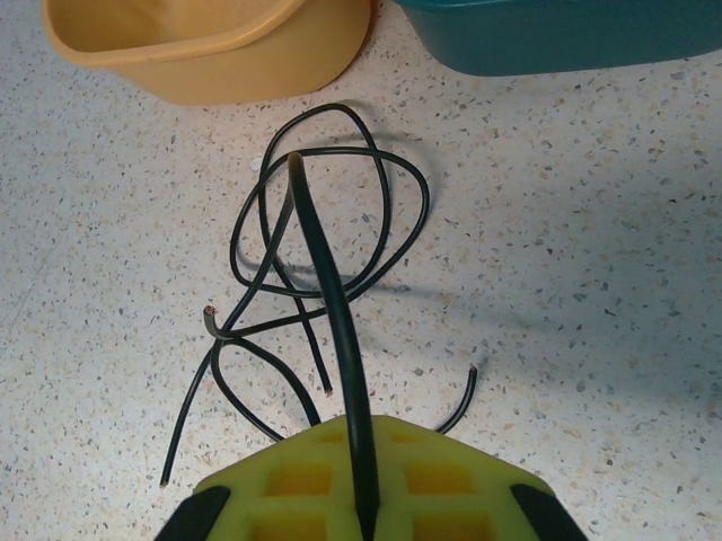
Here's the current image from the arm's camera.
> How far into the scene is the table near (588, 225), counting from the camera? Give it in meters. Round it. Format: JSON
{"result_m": 0.17}
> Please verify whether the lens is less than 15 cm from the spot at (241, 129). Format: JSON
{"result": false}
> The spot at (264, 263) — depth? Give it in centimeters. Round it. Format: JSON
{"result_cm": 22}
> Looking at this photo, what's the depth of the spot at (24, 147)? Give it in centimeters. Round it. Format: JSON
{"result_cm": 31}
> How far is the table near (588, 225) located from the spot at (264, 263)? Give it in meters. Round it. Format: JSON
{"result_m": 0.15}
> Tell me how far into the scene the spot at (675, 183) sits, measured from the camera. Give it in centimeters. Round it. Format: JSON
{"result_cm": 17}
